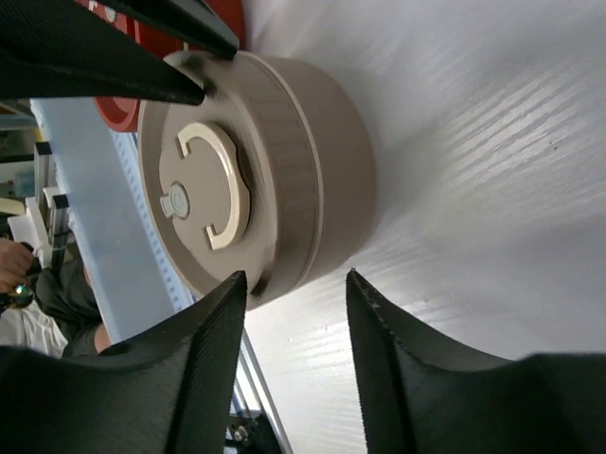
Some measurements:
Range to the point at <191, 116> in millimetres? The camera is 155 mm from the point at <191, 116>.
Which sits closer to the camera, the point at <248, 439> or the point at <529, 324>, in this frame? The point at <529, 324>, I think.
How big is the depth gap between the point at <303, 58> and the point at <340, 220> in millimetres? That's about 31 mm.
Which has the larger distance to the camera, the point at <510, 332> or the point at <300, 337>? The point at <300, 337> is the more distant one.
